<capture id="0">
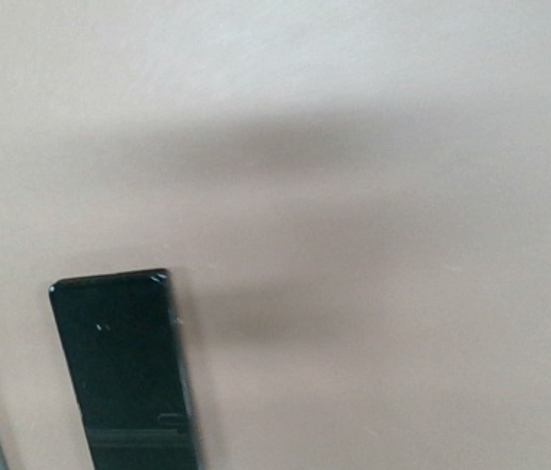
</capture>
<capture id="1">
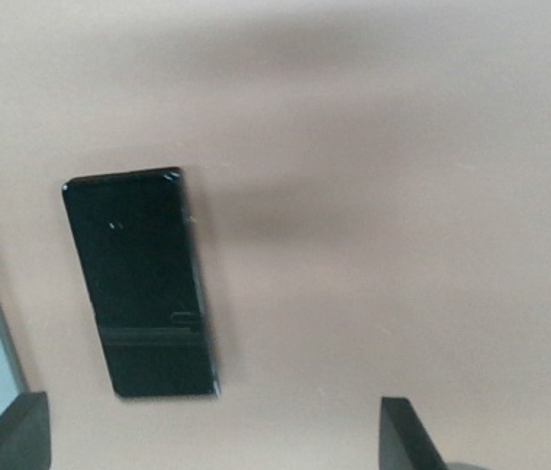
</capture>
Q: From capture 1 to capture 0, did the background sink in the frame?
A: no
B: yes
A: B
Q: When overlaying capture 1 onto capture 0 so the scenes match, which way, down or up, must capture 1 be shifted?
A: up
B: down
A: B
